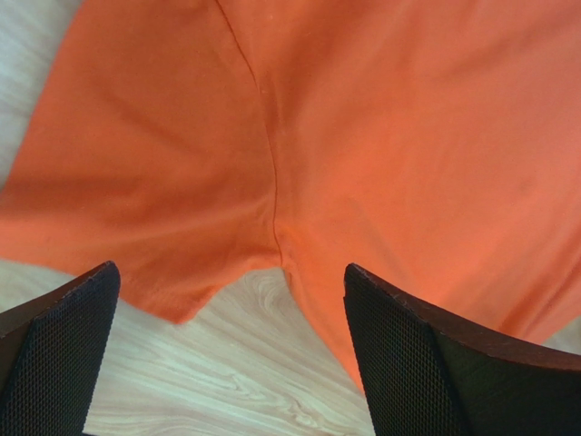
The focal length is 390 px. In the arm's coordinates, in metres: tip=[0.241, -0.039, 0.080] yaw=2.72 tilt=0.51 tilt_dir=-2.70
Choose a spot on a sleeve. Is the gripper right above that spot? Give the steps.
Sleeve: pixel (140, 191)
Spot straight below the gripper: (177, 183)
Error right in the image ≈ -0.021 m
Error up in the image ≈ -0.002 m
Image right, in the arm's axes = (cos(yaw), sin(yaw)) = (cos(2.72), sin(2.72)) = (-0.912, 0.409)
Image up, in the arm's axes = (-sin(yaw), cos(yaw)) = (-0.409, -0.912)
Move = error right × image right + error up × image up = -0.021 × (-0.912, 0.409) + (-0.002) × (-0.409, -0.912) = (0.020, -0.007) m
Goal = tip + move = (0.241, -0.039) + (0.020, -0.007) = (0.261, -0.046) m
Length of the move = √(0.020² + (-0.007)²) = 0.021 m
Lined up (within 0.02 m)? 0.021 ≥ 0.02, so no
